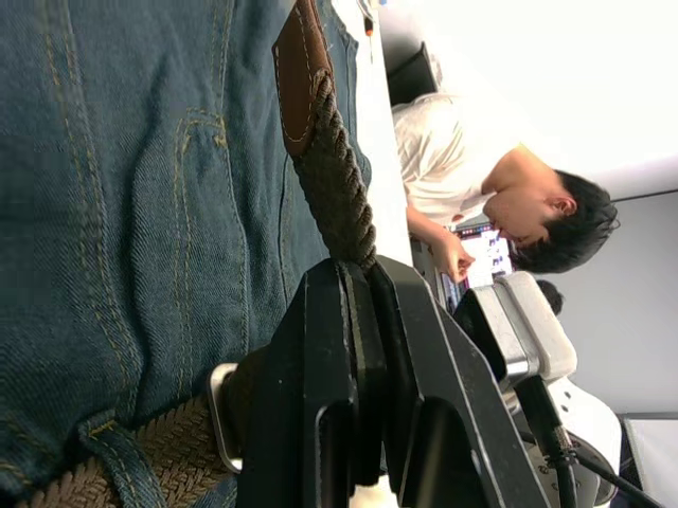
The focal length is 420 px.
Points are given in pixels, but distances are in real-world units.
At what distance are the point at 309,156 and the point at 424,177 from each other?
2.927ft

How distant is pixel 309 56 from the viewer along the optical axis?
0.089m

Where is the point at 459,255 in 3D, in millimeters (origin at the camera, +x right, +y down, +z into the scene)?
(270, 9, 930)

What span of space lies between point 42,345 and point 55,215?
0.038m

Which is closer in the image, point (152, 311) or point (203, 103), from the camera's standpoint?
point (152, 311)

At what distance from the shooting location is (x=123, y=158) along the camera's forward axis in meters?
0.151

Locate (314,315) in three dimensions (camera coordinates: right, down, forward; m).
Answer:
(-0.004, 0.010, 0.068)

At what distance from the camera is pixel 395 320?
0.068 meters

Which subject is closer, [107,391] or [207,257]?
[107,391]

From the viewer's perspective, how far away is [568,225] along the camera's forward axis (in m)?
0.915

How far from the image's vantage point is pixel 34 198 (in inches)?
4.67

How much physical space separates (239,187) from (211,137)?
0.031 metres

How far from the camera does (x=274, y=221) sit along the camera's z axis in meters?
0.257

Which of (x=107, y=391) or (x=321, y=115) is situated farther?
(x=107, y=391)

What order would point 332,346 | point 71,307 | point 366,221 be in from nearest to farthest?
point 332,346 → point 366,221 → point 71,307

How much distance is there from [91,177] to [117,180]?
0.40 inches

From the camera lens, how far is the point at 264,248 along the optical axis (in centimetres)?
24.2

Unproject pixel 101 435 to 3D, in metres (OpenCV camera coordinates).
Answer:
(-0.070, 0.055, 0.123)

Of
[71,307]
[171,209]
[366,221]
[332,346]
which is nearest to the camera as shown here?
[332,346]

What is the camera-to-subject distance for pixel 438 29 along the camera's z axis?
0.917 m

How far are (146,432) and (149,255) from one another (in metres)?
0.060

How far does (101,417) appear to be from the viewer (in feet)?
0.408

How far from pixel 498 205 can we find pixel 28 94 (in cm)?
96.1
